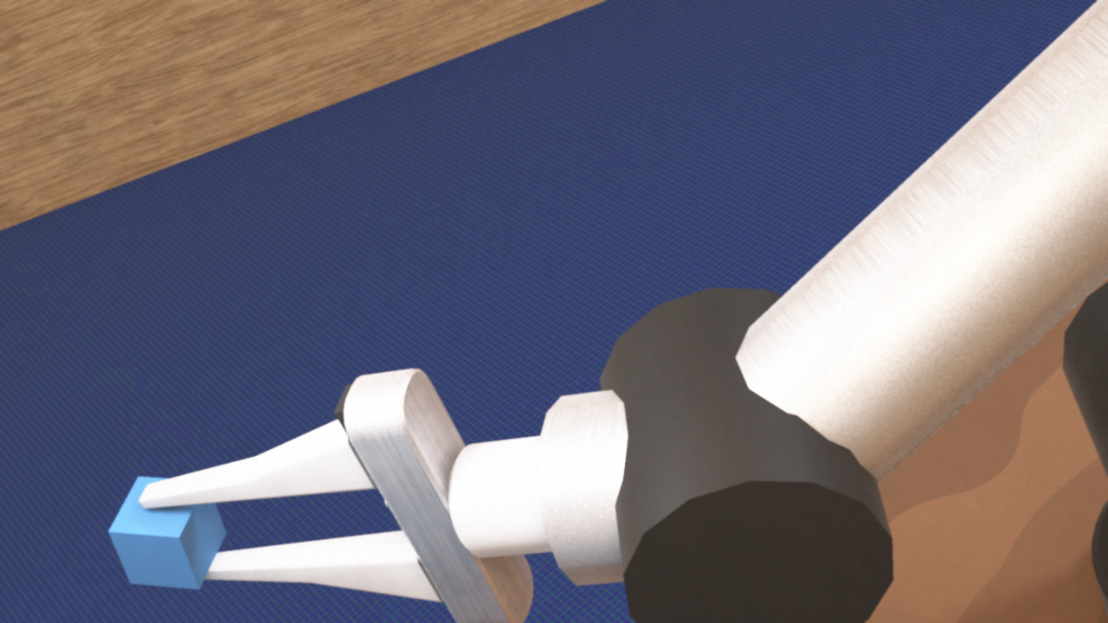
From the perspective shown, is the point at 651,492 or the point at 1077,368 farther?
the point at 1077,368

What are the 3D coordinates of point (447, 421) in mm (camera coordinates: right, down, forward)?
(-44, 46, 765)

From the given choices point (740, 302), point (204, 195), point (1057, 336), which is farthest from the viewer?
point (204, 195)

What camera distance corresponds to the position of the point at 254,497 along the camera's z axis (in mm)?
794

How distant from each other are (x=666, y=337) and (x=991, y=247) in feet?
0.437

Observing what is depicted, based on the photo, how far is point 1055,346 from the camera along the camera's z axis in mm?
1058

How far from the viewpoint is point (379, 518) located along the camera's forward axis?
2.237 m

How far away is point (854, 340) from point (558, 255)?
1.817 meters

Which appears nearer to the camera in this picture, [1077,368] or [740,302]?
[740,302]

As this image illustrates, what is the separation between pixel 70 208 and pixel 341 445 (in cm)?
245.1

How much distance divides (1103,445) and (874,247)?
20.3 cm

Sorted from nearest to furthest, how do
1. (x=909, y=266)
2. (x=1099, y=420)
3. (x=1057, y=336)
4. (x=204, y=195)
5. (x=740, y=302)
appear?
(x=909, y=266)
(x=740, y=302)
(x=1099, y=420)
(x=1057, y=336)
(x=204, y=195)

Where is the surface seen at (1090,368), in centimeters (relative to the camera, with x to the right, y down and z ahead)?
(24.3, 2.6, 83.6)

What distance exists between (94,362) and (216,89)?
52.5 centimetres

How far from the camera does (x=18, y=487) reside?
2561 mm

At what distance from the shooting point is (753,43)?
269.0cm

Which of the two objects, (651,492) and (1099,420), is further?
(1099,420)

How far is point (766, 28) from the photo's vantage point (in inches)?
106.52

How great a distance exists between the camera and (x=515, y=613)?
2.621ft

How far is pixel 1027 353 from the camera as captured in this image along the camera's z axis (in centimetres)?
106.3

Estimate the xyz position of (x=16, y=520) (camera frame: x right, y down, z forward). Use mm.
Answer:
(-731, 284, 2506)

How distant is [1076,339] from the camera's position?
33.59 inches

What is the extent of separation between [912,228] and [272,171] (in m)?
2.335
